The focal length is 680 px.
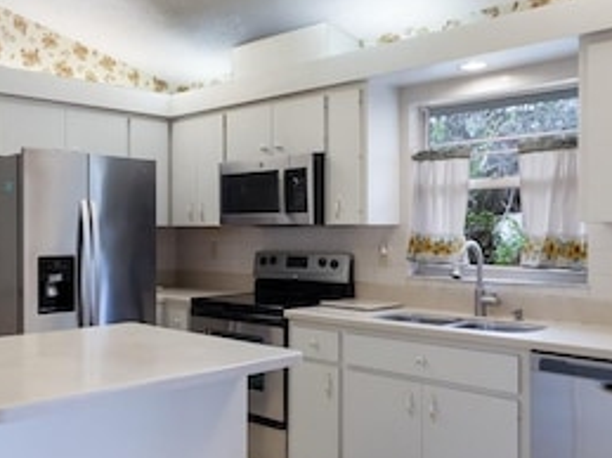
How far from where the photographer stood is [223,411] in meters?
2.39

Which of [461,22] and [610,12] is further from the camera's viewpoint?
[461,22]

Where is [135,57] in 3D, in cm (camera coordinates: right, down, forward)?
(-121, -121, 469)

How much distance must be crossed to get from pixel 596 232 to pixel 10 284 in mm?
2908

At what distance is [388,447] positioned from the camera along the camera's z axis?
3187 millimetres

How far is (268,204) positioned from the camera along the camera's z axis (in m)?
4.05

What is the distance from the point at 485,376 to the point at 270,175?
1.73m

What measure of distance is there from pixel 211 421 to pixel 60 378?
2.35ft

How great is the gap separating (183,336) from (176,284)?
2652 millimetres

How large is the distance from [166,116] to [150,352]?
2727 mm

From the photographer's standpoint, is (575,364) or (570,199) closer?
(575,364)

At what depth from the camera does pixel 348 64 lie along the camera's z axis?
3699 millimetres

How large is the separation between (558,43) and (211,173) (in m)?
2.17

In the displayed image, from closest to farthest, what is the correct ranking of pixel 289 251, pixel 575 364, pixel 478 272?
pixel 575 364 < pixel 478 272 < pixel 289 251

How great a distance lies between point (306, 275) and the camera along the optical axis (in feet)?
14.0

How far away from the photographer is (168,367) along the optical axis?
1988mm

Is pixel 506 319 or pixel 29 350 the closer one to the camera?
pixel 29 350

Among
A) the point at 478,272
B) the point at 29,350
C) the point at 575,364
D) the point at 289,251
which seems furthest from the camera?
the point at 289,251

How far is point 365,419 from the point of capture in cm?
327

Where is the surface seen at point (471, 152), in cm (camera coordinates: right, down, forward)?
(84, -40, 378)

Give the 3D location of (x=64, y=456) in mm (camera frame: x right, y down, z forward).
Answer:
(-710, 670, 1912)

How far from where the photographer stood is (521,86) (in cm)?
355

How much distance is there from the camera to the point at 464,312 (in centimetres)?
366
